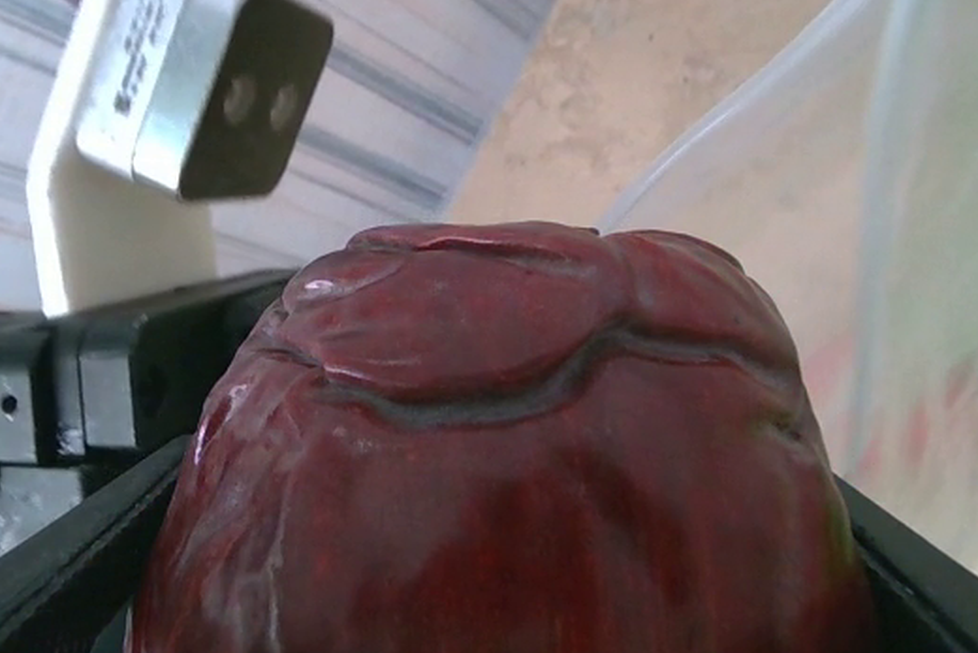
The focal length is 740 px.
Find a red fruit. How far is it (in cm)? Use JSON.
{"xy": [516, 450], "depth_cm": 7.1}
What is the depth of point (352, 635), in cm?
6.3
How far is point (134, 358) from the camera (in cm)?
10.9
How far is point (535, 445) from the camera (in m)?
0.071
